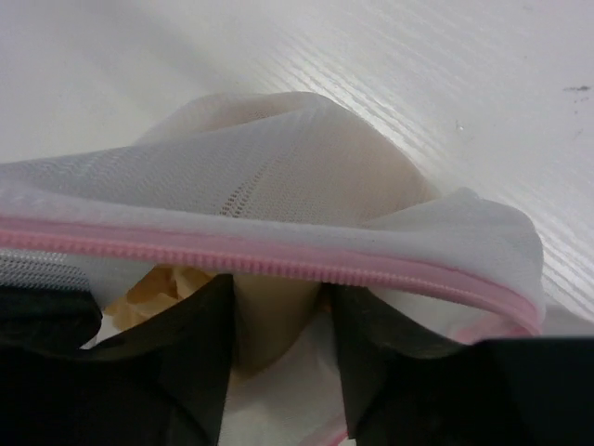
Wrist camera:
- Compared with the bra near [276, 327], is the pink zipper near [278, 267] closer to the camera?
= Yes.
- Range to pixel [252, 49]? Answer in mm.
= 193
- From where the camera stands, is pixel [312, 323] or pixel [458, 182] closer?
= pixel [312, 323]
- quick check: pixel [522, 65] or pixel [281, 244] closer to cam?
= pixel [281, 244]
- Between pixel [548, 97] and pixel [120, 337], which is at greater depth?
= pixel [548, 97]
